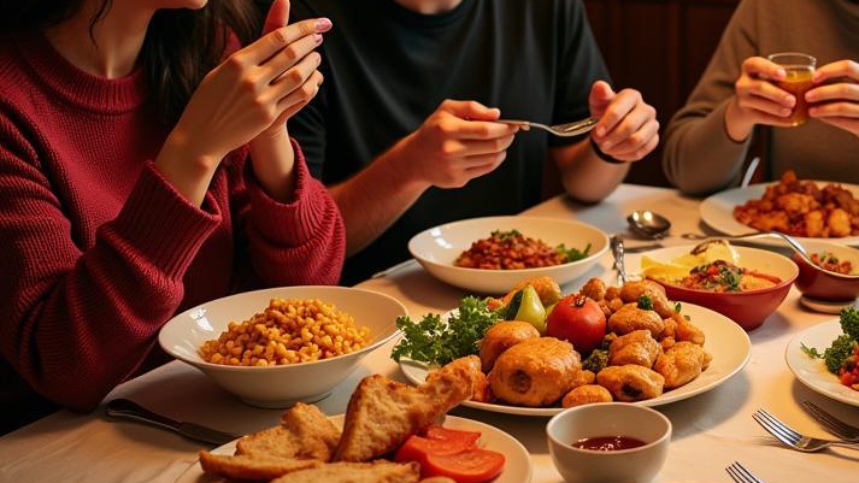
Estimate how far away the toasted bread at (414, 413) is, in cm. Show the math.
Edge pixels: (336, 459), (479, 365)
Physical size ≈ 17.8 cm
Apparent size = √((479 - 336)² + (459 - 365)²) = 171 px
Focal length ≈ 1310 px
Depth = focal length × physical size / apparent size = 1310 × 17.8 / 171 = 136.4 cm
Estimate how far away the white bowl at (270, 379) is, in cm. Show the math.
Edge pixels: (159, 339), (406, 313)
Physical size ≈ 31.2 cm
Apparent size = √((406 - 159)² + (339 - 313)²) = 248 px
Depth = focal length × physical size / apparent size = 1310 × 31.2 / 248 = 164.8 cm
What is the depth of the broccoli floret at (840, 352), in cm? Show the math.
Edge pixels: (853, 339), (827, 369)
Physical size ≈ 5.0 cm
Apparent size = √((853 - 827)² + (369 - 339)²) = 40 px
Depth = focal length × physical size / apparent size = 1310 × 5.0 / 40 = 163.8 cm
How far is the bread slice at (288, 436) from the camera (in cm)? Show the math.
Edge pixels: (239, 440), (337, 447)
Physical size ≈ 10.2 cm
Apparent size = √((337 - 239)² + (447 - 440)²) = 98 px
Depth = focal length × physical size / apparent size = 1310 × 10.2 / 98 = 136.3 cm
